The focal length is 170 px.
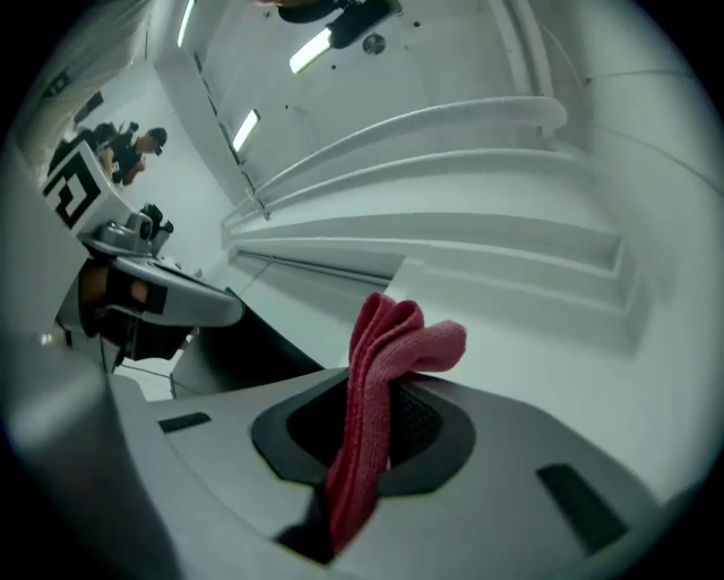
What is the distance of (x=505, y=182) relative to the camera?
2.327ft

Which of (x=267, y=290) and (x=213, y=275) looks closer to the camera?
(x=267, y=290)

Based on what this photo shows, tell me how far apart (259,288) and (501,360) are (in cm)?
198.6

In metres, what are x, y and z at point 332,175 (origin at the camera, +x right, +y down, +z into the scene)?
(-0.515, -1.616, 2.203)

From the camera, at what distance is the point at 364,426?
77 mm

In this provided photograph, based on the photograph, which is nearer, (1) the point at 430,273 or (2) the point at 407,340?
(2) the point at 407,340

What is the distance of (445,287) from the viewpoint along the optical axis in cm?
63.6

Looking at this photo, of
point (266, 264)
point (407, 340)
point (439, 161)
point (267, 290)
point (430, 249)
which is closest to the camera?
point (407, 340)

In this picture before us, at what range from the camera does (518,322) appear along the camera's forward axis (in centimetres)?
43.8

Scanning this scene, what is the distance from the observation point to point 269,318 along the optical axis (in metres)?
1.227

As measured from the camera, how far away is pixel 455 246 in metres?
0.745

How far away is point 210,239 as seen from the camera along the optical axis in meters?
2.868

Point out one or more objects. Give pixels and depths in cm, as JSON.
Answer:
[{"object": "cloth", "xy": [376, 374], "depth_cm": 8.6}]

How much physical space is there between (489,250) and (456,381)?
0.563 meters

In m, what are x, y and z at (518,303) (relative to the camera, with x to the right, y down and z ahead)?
(0.520, 0.059, 0.472)

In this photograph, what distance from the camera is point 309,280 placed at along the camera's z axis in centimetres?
135.5

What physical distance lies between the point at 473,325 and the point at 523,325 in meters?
0.167

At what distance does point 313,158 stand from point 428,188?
28.50 inches
